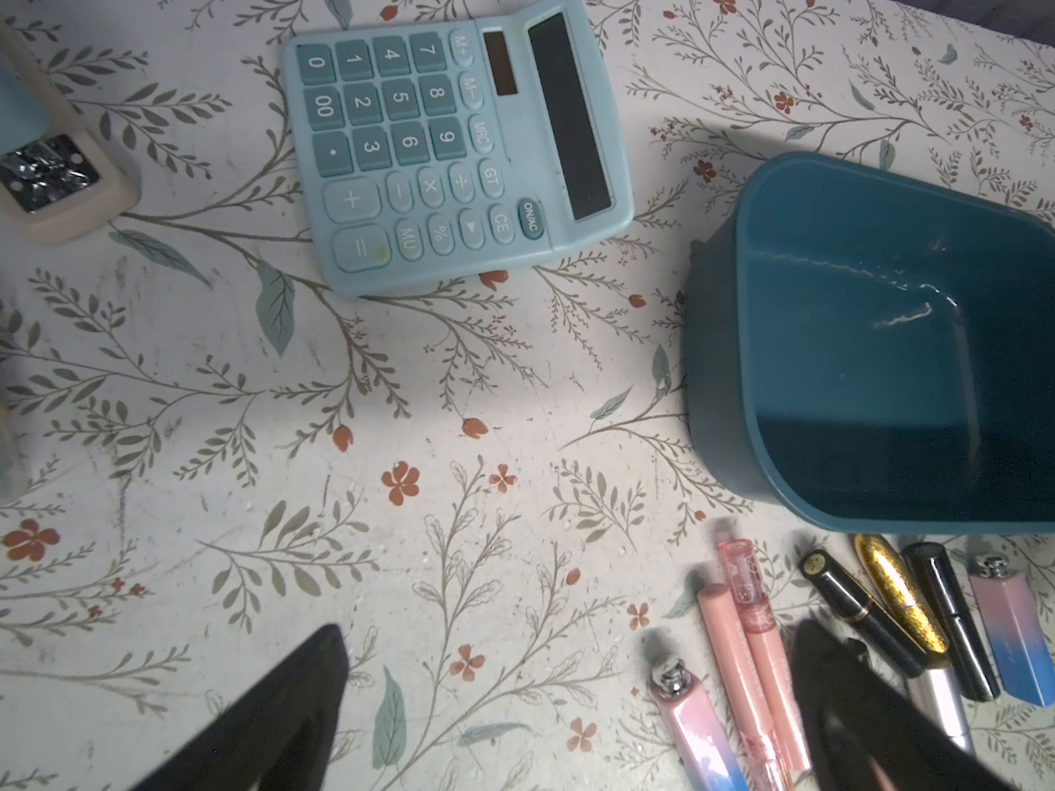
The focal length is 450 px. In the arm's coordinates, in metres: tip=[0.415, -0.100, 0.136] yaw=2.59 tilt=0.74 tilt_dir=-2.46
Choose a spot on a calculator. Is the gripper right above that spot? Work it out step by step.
Calculator: at (456, 121)
Spot straight below the gripper: (491, 566)
Offset right in the image ≈ -0.027 m
Offset up in the image ≈ 0.190 m
Image right, in the arm's axes = (cos(yaw), sin(yaw)) = (cos(2.59), sin(2.59)) = (-0.852, 0.524)
Image up, in the arm's axes = (-sin(yaw), cos(yaw)) = (-0.524, -0.852)
Move = offset right × image right + offset up × image up = -0.027 × (-0.852, 0.524) + 0.190 × (-0.524, -0.852) = (-0.077, -0.176) m
Target = tip + move = (0.415, -0.100) + (-0.077, -0.176) = (0.338, -0.276) m
Length of the move = √((-0.077)² + (-0.176)²) = 0.192 m
Lined up (within 0.02 m)? 0.192 ≥ 0.02, so no
